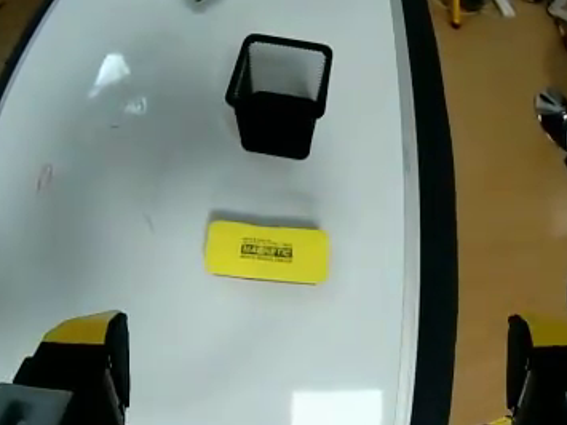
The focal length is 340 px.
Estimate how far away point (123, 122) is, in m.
0.341
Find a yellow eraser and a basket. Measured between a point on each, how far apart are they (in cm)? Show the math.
Yellow eraser: pixel (289, 254), depth ≈ 29.0 cm
Basket: pixel (275, 95), depth ≈ 35.5 cm
Gap across the image ≈ 15.8 cm
Depth gap = 35.5 - 29.0 = 6.5 cm
Straight-line distance = √(gap across the image² + depth gap²) = √(15.8² + 6.5²) = 17.1 cm
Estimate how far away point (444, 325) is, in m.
0.314
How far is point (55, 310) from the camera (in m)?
0.260
